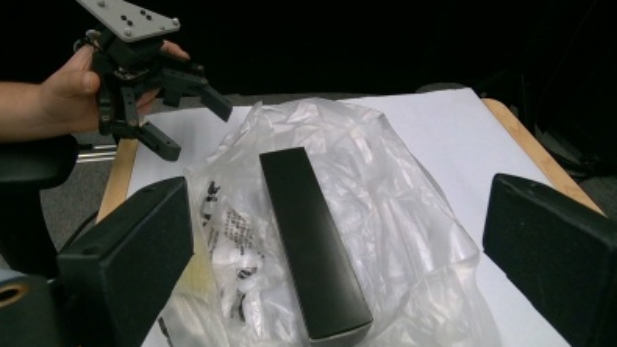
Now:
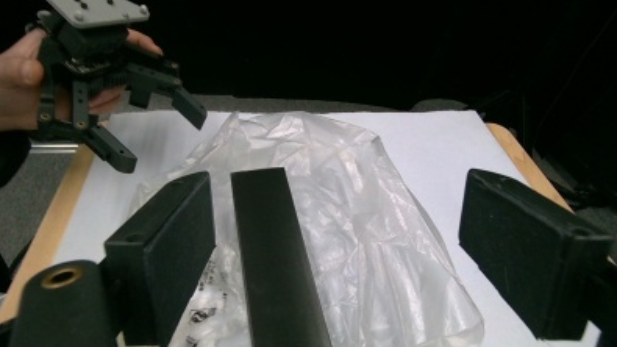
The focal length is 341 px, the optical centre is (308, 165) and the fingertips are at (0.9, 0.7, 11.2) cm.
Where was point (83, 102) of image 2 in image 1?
[132, 104]
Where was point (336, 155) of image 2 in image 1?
[347, 134]
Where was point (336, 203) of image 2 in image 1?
[350, 176]
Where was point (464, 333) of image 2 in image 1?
[464, 261]
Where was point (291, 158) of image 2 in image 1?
[308, 139]
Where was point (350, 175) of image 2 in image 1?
[361, 151]
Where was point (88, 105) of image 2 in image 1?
[135, 106]
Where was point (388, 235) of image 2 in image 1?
[397, 193]
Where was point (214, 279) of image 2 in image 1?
[253, 243]
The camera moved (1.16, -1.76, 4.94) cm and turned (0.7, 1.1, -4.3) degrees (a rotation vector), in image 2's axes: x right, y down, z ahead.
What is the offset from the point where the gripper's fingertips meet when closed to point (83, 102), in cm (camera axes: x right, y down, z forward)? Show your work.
Same point in image 1: (132, 104)
Lens distortion: small
Without the rotation = (132, 104) rotated by (-0.7, -1.1, 4.3) degrees = (129, 94)
Parallax in x = 129 - 83 = 46 px
Pixels from centre = 129 - 308 = -179 px
Depth = (focal length × move right - pixels from centre × move ahead) / parallax = (341 × 1.16 - (-179) × 4.94) / 46 = (395.56 - (-884.26)) / 46 = 1279.82 / 46 = 27.8 cm
Right of the camera ≈ -18.6 cm
Down from the camera ≈ -5.2 cm
Offset = (right, down, depth) - fingertips = (-18.6, -5.2, 27.8) - (0.9, 0.7, 11.2) = (-19.5, -5.9, 16.6) cm
Between the fingers? no
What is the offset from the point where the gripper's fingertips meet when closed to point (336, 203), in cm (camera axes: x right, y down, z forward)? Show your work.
Same point in image 1: (350, 176)
Lens distortion: small
Without the rotation = (350, 176) rotated by (-0.7, -1.1, 4.3) degrees = (342, 183)
Parallax in y = 183 - 203 = -20 px
Pixels from centre = 183 - 165 = 18 px
Depth = (focal length × move down - pixels from centre × move ahead) / parallax = (341 × (-1.76) - 18 × 4.94) / (-20) = (-600.16 - 88.92) / (-20) = -689.08 / (-20) = 34.5 cm
Right of the camera = (x - centre x) × depth / focal length = (336 - 308) × 34.5 / 341 = 2.8 cm
Down from the camera = (y - centre y) × depth / focal length = (203 - 165) × 34.5 / 341 = 3.8 cm
Offset = (right, down, depth) - fingertips = (2.8, 3.8, 34.5) - (0.9, 0.7, 11.2) = (1.9, 3.1, 23.3) cm
Between the fingers? no
